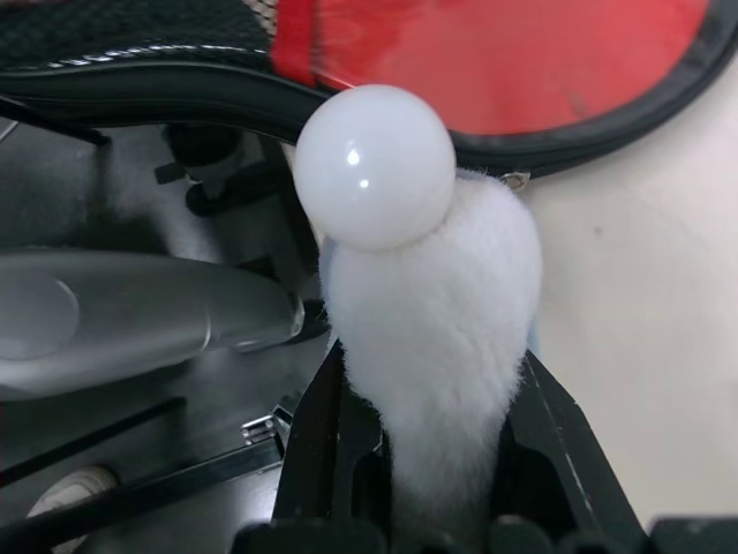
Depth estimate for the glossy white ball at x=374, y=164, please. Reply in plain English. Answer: The range from the camera to the glossy white ball at x=374, y=164 is 5.8 cm.
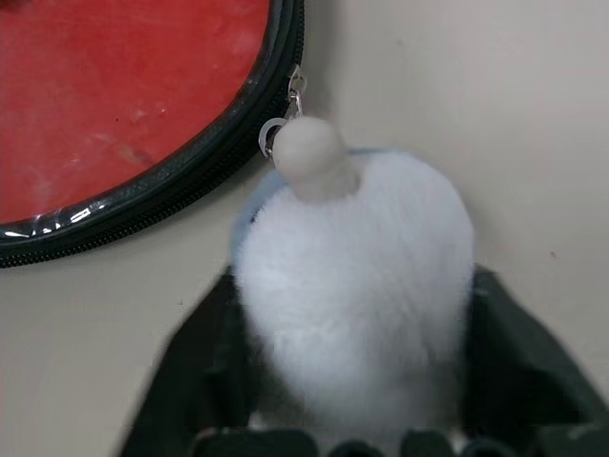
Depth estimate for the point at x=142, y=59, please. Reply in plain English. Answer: The range from the camera to the point at x=142, y=59 is 12.7 cm.
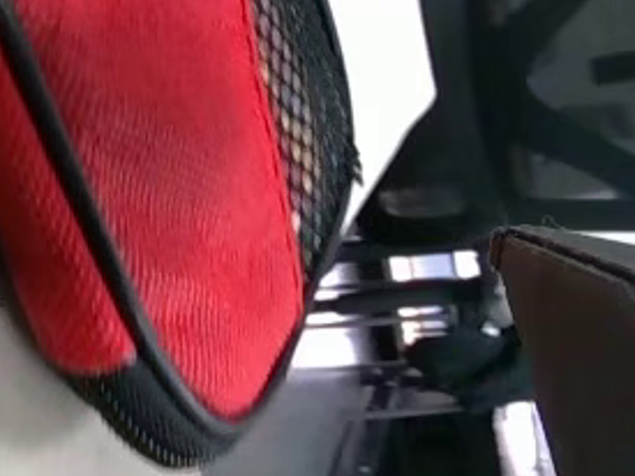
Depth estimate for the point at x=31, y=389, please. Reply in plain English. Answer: The range from the camera to the point at x=31, y=389 is 11.7 cm.
